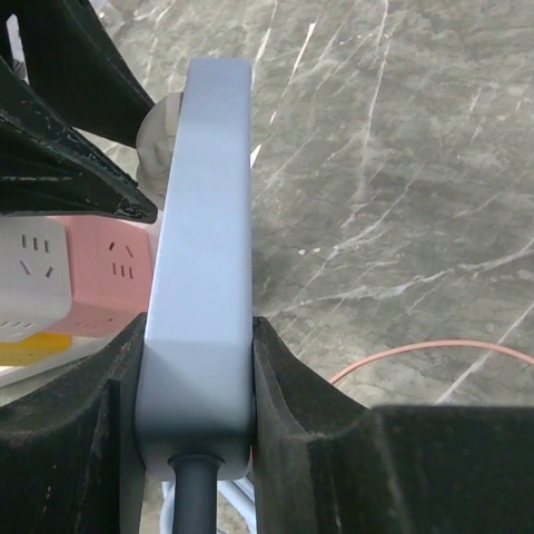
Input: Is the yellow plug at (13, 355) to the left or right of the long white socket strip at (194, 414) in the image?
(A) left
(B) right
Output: (A)
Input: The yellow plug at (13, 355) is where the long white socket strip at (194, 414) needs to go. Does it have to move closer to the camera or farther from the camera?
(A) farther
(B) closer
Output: (A)
